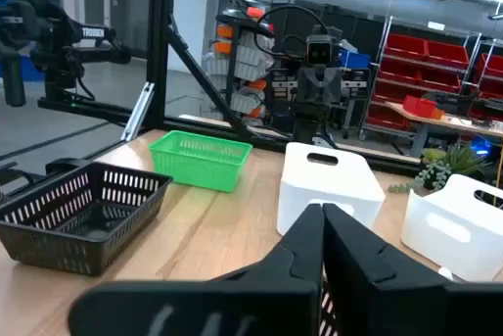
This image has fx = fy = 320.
If the gripper moves 20 inches in the direction it points, is it still short of the black slotted plastic basket at (83, 208), or not? Nope.
Along the tool's pointing axis, how far past the tip is the green basket at (203, 160)? I need it in inches. Just the number. 14.0
Is the green basket at (203, 160) on the gripper's right or left side? left
The black slotted plastic basket at (83, 208), relative to the gripper: left side or right side? left
